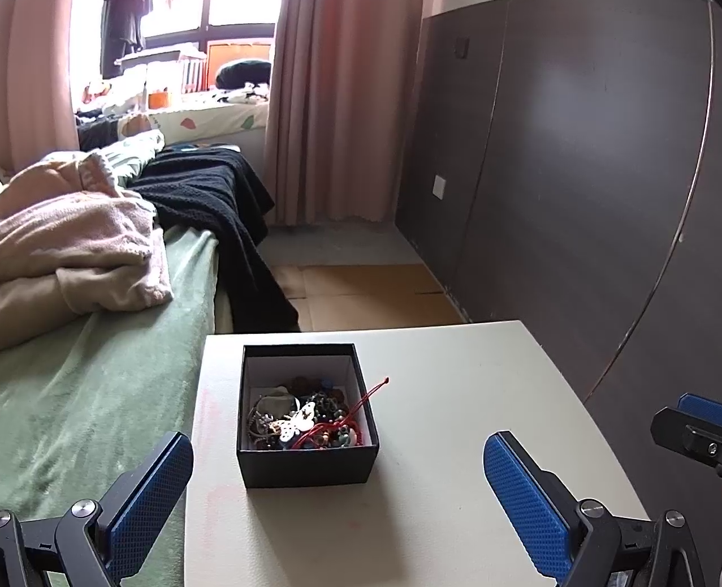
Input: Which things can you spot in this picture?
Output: I can see a bed, blankets, curtains, a window, a white table, a black box of trinkets, flat cardboard on the floor and gripper fingers.
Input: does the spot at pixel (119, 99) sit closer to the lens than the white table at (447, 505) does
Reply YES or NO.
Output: NO
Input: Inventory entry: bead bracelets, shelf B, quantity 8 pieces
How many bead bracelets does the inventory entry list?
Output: The entry lists 8 pieces.
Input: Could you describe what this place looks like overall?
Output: This is a bedroom with a green-covered bed on the left, a bright window with pink curtains at the back and a dark wall on the right. In front is a white table with an open black box full of small trinkets and a red cord. Blue and black gripper fingers show at the bottom edge of the view.
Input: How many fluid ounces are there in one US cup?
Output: Eight US fluid ounces.
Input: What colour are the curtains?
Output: The curtains are a dusty pink.
